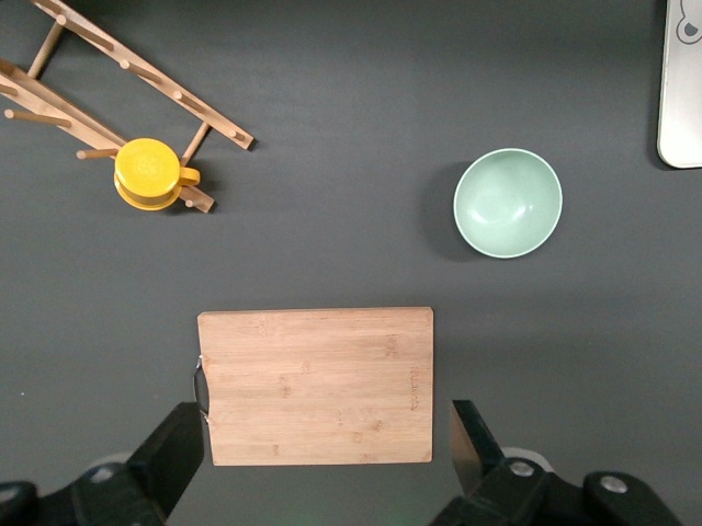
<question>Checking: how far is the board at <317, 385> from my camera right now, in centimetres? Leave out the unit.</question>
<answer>61.4</answer>
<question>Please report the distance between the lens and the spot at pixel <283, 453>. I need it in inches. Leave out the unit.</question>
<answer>25.1</answer>
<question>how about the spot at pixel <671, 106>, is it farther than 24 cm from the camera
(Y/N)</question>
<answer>Y</answer>
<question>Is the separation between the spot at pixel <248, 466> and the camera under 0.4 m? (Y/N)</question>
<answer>N</answer>
